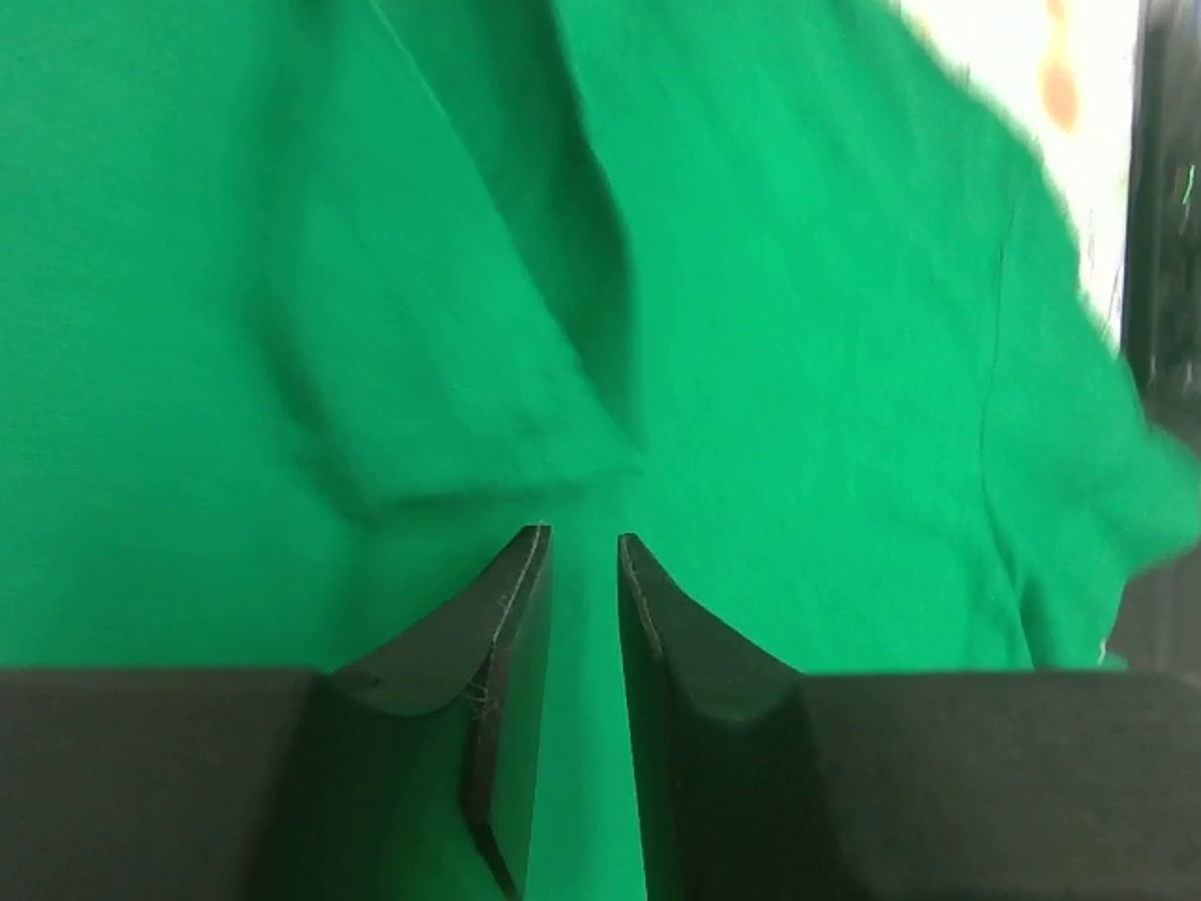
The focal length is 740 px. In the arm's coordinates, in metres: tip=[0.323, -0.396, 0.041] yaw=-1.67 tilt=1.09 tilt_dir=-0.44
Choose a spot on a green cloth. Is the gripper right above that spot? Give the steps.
Green cloth: pixel (385, 286)
Going straight down, the gripper lands at: (540, 545)
Gap right in the picture ~ -0.038 m
Gap up in the picture ~ 0.049 m
Picture right, in the arm's axes = (cos(yaw), sin(yaw)) = (cos(-1.67), sin(-1.67)) = (-0.099, -0.995)
Picture up, in the arm's axes = (-sin(yaw), cos(yaw)) = (0.995, -0.099)
Move = gap right * picture right + gap up * picture up = -0.038 * (-0.099, -0.995) + 0.049 * (0.995, -0.099) = (0.053, 0.033) m
Goal = tip + move = (0.323, -0.396) + (0.053, 0.033) = (0.376, -0.363) m
Length of the move = sqrt(0.053**2 + 0.033**2) = 0.062 m
Lined up (within 0.02 m)? 0.062 >= 0.02, so no
